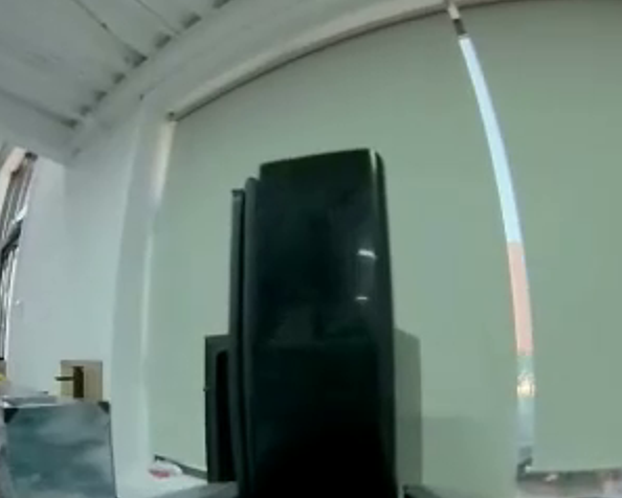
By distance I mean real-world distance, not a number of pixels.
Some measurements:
1. For the log: distance between point (145, 101) and point (248, 143)? Answer in a sentence.
That's roughly 92 cm.
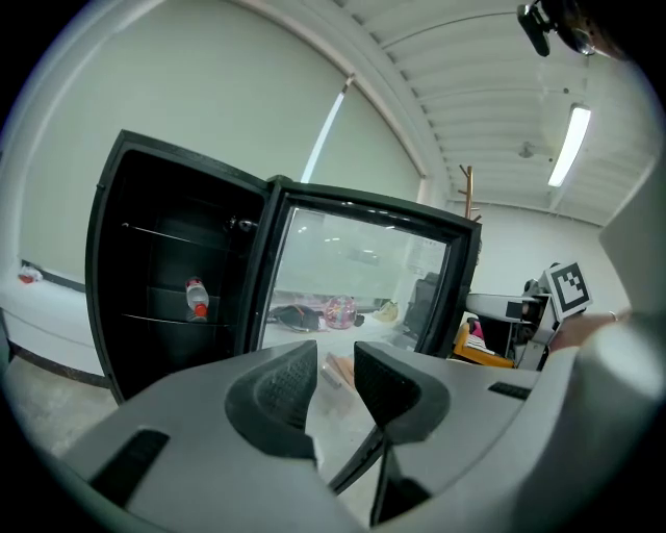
2. For the log: distance between point (253, 270) and point (440, 133)? Answer in a sentence.
That's roughly 271 cm.
